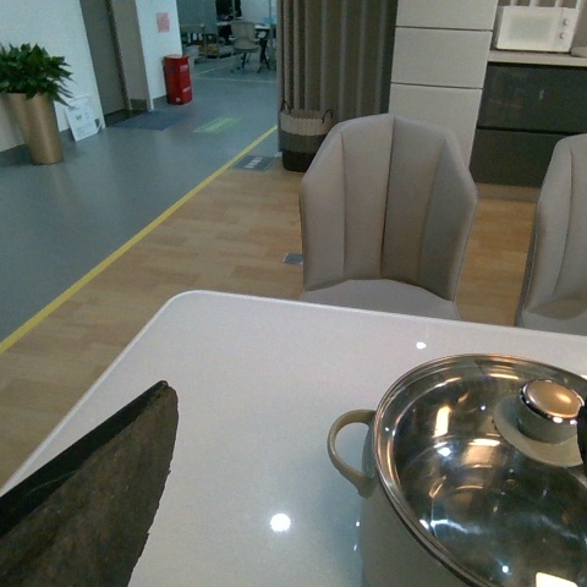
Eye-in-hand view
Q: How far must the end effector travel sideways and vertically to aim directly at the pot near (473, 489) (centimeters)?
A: right: 12.3, then down: 30.4
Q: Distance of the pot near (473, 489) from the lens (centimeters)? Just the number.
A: 44.5
